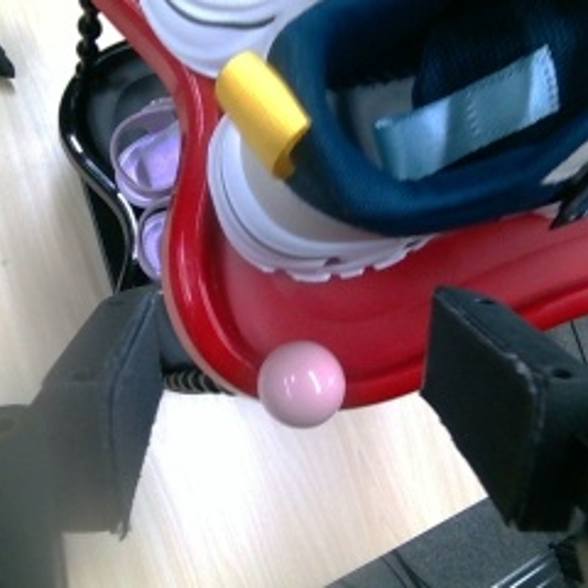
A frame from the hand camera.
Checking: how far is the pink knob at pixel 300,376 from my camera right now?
18.4 cm
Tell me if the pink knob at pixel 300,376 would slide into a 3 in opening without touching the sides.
yes
